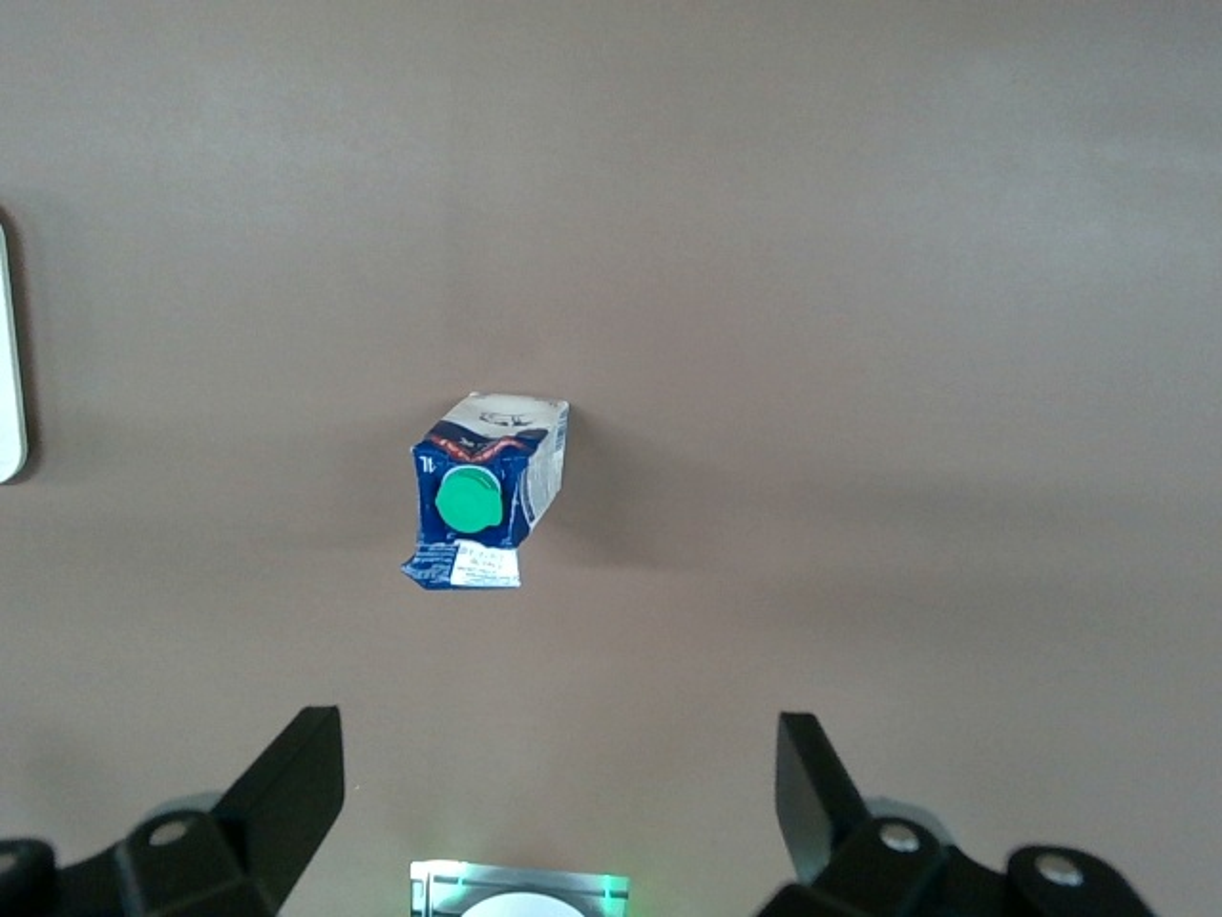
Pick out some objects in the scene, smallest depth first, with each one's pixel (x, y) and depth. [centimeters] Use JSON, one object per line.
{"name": "blue milk carton", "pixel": [489, 470], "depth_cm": 36.9}
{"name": "white plastic object", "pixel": [12, 415], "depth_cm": 55.4}

